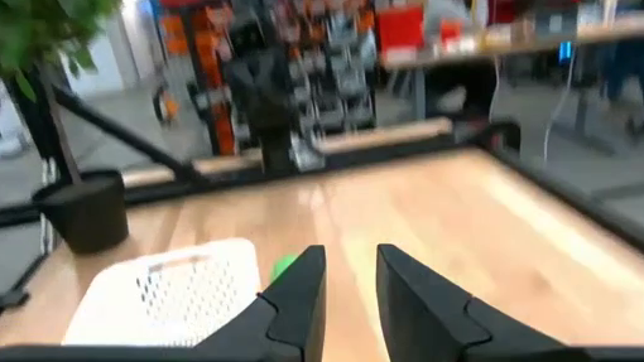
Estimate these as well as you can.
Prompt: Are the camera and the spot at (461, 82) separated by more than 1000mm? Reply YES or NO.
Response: YES.

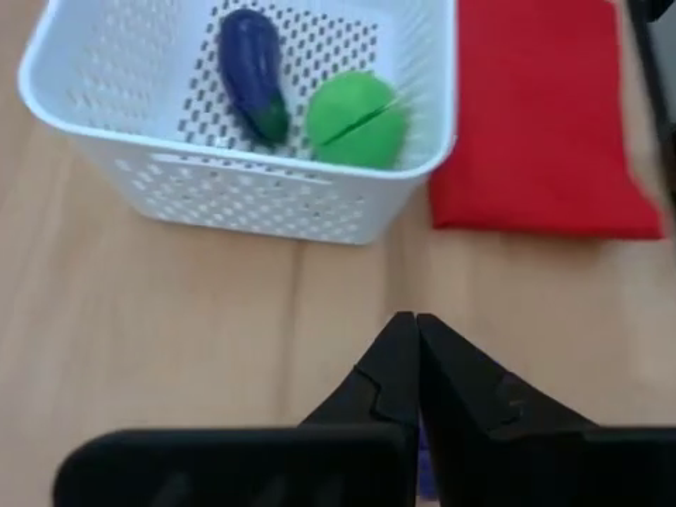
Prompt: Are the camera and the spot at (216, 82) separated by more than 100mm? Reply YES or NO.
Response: YES.

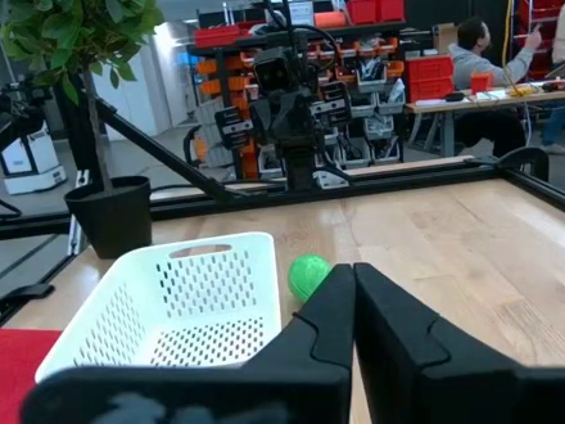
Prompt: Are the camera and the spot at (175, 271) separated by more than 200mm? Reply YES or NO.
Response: YES.

